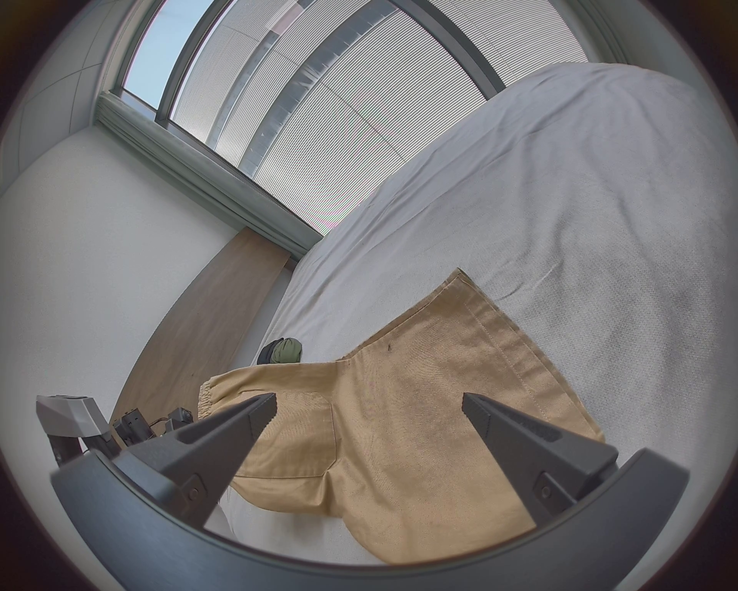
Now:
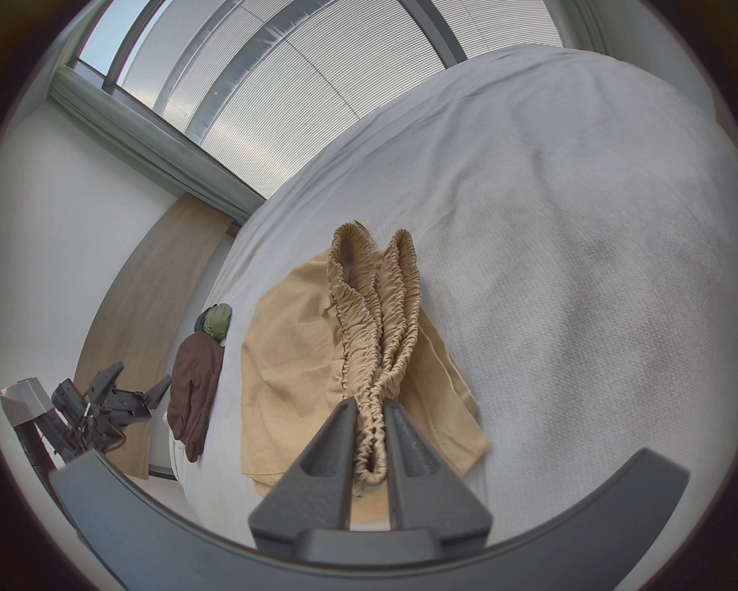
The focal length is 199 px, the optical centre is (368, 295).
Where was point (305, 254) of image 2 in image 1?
[394, 298]
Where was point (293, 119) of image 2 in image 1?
[348, 159]
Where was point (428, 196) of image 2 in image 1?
[531, 246]
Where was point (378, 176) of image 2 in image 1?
[464, 220]
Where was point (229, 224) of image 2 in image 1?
[287, 258]
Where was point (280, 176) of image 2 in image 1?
[334, 215]
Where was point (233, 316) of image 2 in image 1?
[303, 352]
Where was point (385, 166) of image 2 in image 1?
[468, 208]
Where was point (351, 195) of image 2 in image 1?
[437, 238]
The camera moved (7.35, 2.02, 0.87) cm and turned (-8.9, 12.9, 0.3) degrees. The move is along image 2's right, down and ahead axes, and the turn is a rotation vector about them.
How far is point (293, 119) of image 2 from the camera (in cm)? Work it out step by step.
Same point in image 1: (348, 159)
Lens distortion: too large to triangulate
Depth: about 82.5 cm
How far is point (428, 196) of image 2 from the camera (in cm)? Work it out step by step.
Same point in image 1: (531, 246)
Lens distortion: too large to triangulate
Depth: about 19.8 cm
